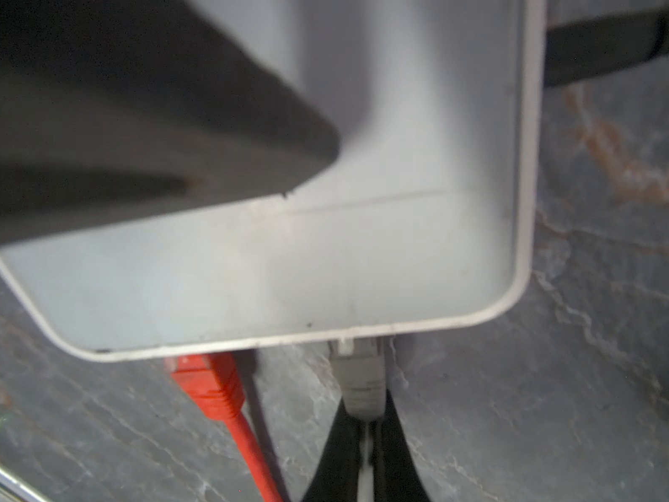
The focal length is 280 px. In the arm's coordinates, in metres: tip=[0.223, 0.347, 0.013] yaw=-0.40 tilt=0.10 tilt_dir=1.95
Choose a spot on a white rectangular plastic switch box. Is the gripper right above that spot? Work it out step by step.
White rectangular plastic switch box: at (188, 283)
Spot straight below the gripper: (360, 398)
Error right in the image ≈ -0.036 m
Error up in the image ≈ 0.052 m
Image right, in the arm's axes = (cos(yaw), sin(yaw)) = (cos(-0.40), sin(-0.40)) = (0.921, -0.389)
Image up, in the arm's axes = (-sin(yaw), cos(yaw)) = (0.389, 0.921)
Move = error right × image right + error up × image up = -0.036 × (0.921, -0.389) + 0.052 × (0.389, 0.921) = (-0.013, 0.062) m
Goal = tip + move = (0.223, 0.347) + (-0.013, 0.062) = (0.210, 0.409) m
Distance to move = √((-0.013)² + 0.062²) = 0.063 m
Lined up (within 0.02 m)? 0.063 ≥ 0.02, so no
